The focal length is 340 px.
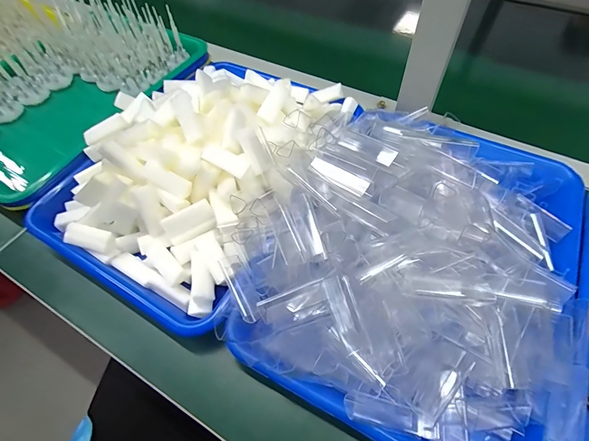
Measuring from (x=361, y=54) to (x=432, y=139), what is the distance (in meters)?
1.859

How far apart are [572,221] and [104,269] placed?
17.75 inches

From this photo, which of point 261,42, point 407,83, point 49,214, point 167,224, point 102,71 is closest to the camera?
point 167,224

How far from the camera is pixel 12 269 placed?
0.356 meters

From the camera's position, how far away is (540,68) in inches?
53.25

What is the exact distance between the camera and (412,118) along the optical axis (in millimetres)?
388

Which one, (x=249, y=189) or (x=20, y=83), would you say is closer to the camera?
(x=249, y=189)

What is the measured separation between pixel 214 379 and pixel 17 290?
1069 mm

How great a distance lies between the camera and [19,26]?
61.9 cm

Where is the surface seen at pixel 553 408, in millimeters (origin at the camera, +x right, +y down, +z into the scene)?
(181, 131, 237)

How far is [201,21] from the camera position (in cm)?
143.9

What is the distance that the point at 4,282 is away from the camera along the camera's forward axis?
3.238 feet

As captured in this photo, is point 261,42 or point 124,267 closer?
point 124,267

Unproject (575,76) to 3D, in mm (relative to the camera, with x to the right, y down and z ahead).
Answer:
(1110, -571, 1344)

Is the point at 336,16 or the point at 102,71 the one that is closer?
the point at 102,71

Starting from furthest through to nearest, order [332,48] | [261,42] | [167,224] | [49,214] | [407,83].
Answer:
[332,48], [261,42], [407,83], [49,214], [167,224]

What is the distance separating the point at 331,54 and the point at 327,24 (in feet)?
0.562

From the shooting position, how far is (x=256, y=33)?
1.743 meters

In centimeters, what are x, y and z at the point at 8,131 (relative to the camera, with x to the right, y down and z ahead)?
(-37.4, -11.7, 44.5)

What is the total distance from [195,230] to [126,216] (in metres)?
0.071

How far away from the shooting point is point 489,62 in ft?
3.755

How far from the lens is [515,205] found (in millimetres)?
322

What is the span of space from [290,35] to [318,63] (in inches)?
9.61
